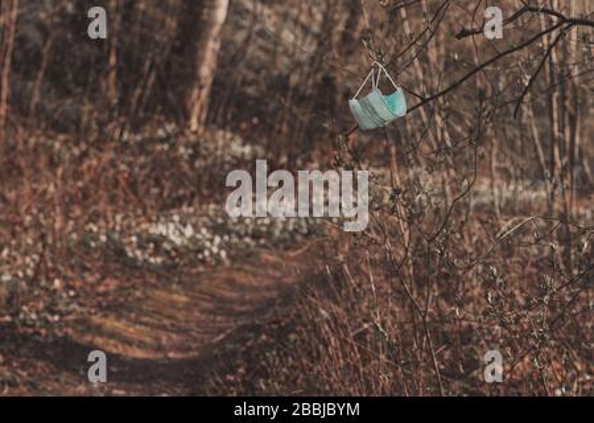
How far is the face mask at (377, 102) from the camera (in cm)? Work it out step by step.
Endpoints: (374, 61), (402, 116)
Real size ~ 28.6 cm
Size in the image = sqrt((402 - 374)**2 + (116 - 61)**2) = 62 px
Focal length ~ 1020 px
Distance from the camera = focal length * real size / size in the image = 1020 * 28.6 / 62 = 470.5 cm
